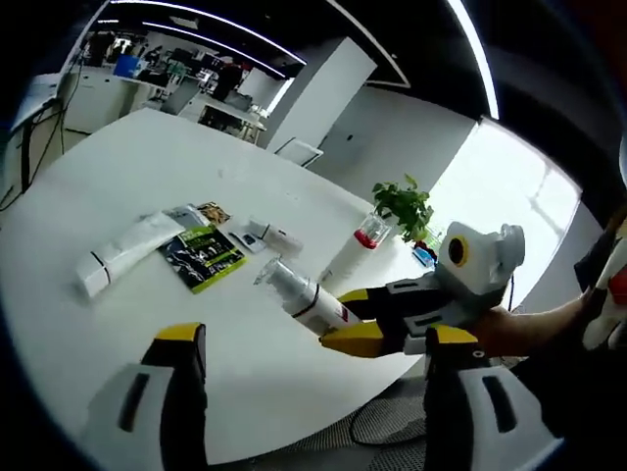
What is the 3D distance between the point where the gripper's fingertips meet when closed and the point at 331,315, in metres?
0.034

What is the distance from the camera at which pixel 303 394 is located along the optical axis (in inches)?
7.33

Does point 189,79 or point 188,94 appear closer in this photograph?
point 188,94

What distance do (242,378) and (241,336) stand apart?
5.4 centimetres

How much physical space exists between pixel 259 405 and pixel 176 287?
0.538 ft

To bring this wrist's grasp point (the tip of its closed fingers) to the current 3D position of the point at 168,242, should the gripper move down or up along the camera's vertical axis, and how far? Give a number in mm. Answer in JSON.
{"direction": "up", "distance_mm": 39}

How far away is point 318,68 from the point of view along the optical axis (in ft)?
7.113

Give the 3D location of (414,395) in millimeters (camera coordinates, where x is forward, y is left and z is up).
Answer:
(236, -162, -266)

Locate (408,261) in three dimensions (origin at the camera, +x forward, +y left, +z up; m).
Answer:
(0.954, -0.452, -0.131)

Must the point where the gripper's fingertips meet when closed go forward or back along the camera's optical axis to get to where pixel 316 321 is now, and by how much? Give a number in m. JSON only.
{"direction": "forward", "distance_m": 0.026}

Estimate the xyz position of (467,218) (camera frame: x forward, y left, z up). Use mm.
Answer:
(1987, -1799, 200)

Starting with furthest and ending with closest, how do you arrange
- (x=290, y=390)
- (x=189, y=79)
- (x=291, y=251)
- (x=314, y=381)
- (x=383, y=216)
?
(x=189, y=79)
(x=383, y=216)
(x=291, y=251)
(x=314, y=381)
(x=290, y=390)

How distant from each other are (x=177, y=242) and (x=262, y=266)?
0.145 meters

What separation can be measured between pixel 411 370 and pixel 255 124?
2649 millimetres

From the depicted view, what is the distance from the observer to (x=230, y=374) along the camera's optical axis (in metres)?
0.164

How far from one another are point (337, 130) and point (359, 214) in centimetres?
315.7

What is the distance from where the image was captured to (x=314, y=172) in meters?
3.814

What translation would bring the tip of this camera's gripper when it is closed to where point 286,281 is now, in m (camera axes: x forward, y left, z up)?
(0.019, 0.019, 0.018)

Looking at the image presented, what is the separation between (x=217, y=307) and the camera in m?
0.222

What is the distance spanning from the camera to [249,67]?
165.13 inches

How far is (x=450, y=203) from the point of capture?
2166mm

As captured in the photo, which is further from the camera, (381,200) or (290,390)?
(381,200)

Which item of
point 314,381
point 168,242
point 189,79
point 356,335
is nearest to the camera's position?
point 356,335

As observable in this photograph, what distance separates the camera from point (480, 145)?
6.162 feet

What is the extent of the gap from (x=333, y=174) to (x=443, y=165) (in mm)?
1871

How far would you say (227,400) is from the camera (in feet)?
0.449

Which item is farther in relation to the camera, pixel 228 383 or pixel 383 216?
pixel 383 216
